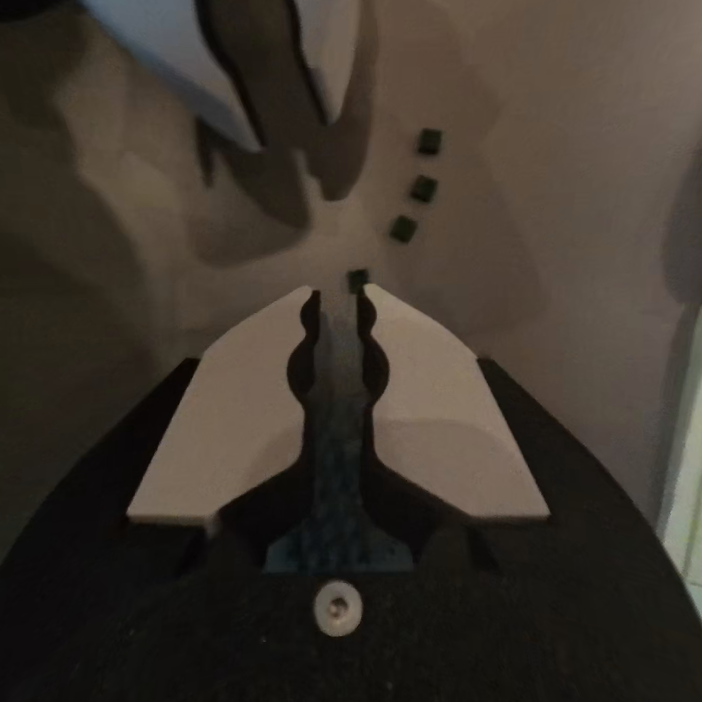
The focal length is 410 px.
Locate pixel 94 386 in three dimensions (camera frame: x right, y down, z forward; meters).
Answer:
(-0.101, 0.013, 0.161)

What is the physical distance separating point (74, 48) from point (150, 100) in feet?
0.13

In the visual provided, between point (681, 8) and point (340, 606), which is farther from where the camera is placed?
point (681, 8)

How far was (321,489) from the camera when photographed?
0.16 m

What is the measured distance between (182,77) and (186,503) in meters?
0.11

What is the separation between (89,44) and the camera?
157 mm

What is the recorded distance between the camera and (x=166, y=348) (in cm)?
16.1

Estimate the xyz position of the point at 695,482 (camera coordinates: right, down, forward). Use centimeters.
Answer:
(12.4, 4.7, 15.9)

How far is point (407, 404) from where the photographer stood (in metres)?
0.09

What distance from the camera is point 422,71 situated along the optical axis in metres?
0.16

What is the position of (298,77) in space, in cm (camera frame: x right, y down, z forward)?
(-2.2, -11.1, 15.9)

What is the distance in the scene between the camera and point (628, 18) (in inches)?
6.27

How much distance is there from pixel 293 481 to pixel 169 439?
0.081ft

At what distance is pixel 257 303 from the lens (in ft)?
0.53

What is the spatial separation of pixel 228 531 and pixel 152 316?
120mm

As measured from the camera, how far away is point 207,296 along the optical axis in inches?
6.32

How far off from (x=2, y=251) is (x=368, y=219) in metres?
0.15

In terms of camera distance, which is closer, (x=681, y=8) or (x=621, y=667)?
(x=621, y=667)

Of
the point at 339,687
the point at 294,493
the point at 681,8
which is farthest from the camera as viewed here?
the point at 681,8

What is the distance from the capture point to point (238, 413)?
81 mm

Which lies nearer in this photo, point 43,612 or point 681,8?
point 43,612

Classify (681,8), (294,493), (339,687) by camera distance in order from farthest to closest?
(681,8)
(294,493)
(339,687)

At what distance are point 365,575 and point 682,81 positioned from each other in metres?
0.21
